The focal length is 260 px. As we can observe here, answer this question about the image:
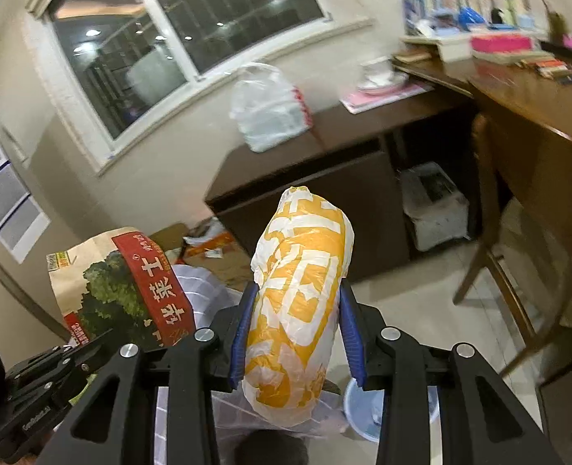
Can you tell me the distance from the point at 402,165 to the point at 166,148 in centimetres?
114.1

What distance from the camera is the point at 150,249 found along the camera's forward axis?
0.186 meters

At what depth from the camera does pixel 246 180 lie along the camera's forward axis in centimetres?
76.0

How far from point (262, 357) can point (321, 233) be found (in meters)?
0.063

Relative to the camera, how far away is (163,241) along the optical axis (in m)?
1.501

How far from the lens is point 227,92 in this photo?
939 millimetres

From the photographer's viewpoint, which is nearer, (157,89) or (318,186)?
(318,186)

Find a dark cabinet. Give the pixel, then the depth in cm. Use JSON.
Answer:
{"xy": [321, 182], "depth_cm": 71.5}

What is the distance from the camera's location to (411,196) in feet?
3.064

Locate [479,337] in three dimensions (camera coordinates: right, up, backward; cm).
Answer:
(66.6, -37.8, -64.5)

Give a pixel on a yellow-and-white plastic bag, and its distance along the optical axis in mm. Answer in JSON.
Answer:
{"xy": [301, 307], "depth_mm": 99}

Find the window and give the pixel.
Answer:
(181,21)

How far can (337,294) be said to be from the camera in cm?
10.9

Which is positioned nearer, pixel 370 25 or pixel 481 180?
pixel 481 180

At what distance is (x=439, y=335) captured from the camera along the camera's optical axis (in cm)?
74.1

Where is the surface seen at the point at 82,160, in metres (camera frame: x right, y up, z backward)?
(-1.233, 0.413, -1.130)

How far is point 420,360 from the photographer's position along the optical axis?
6.2 centimetres

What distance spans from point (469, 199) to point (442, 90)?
16.32 inches

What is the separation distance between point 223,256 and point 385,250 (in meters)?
0.706

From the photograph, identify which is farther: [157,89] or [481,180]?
[157,89]

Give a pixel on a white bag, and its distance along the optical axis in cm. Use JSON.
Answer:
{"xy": [270, 108], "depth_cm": 77.9}
